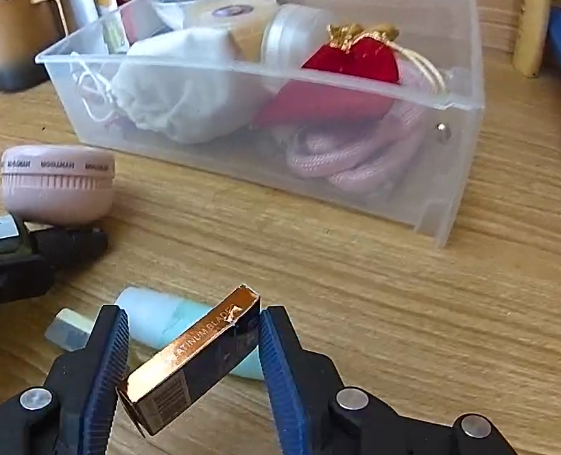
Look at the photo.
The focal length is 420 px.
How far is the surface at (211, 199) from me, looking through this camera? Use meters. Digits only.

0.230

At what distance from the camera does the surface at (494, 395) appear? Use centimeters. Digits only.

14.5

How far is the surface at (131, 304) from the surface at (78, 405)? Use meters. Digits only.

0.098

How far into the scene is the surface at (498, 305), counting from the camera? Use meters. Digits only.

0.174

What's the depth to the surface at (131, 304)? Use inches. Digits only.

6.6

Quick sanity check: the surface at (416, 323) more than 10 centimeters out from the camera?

Yes.

